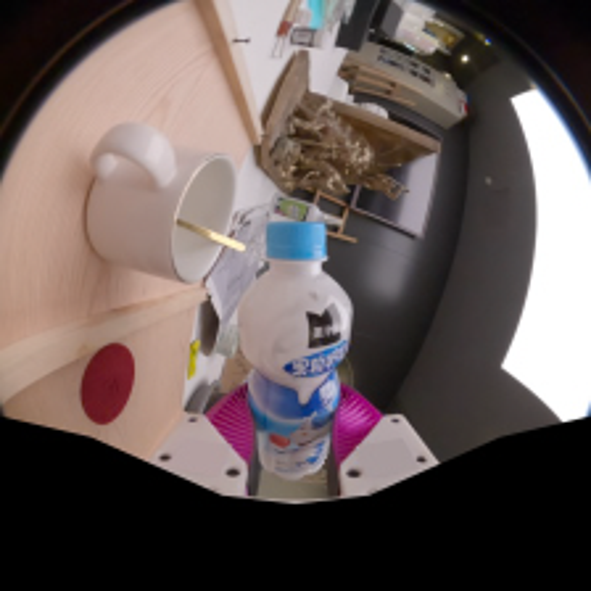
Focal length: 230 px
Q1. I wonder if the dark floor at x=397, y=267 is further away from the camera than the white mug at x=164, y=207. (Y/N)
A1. Y.

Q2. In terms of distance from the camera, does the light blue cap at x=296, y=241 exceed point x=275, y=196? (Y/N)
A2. N.

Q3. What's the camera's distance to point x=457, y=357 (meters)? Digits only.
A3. 1.95

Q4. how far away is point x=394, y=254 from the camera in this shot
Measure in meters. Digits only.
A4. 2.40

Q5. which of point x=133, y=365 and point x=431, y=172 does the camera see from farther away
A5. point x=431, y=172

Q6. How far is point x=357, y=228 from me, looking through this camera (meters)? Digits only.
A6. 2.35

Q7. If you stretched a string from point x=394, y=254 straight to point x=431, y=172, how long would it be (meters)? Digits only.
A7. 1.15

